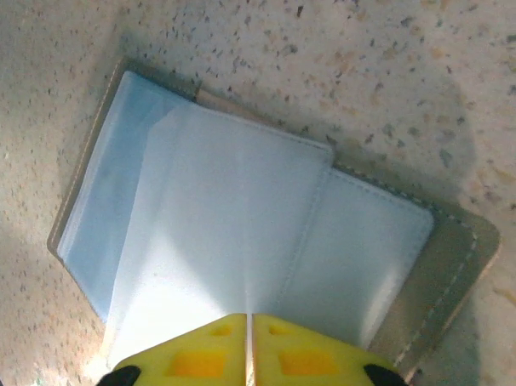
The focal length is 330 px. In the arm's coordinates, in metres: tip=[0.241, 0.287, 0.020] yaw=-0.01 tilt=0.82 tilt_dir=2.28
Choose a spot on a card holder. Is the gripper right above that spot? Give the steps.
Card holder: at (226, 212)
Where the gripper would land: (270, 324)
Error right in the picture ≈ -0.008 m
Error up in the picture ≈ 0.034 m
Picture right, in the arm's axes = (cos(yaw), sin(yaw)) = (cos(-0.01), sin(-0.01)) = (1.000, -0.010)
Picture up, in the arm's axes = (-sin(yaw), cos(yaw)) = (0.010, 1.000)
Move = error right * picture right + error up * picture up = -0.008 * (1.000, -0.010) + 0.034 * (0.010, 1.000) = (-0.008, 0.034) m
New position = tip + move = (0.241, 0.287) + (-0.008, 0.034) = (0.233, 0.321) m
Distance to move = sqrt((-0.008)^2 + 0.034^2) = 0.035 m
Lined up (within 0.02 m)? 0.035 >= 0.02, so no
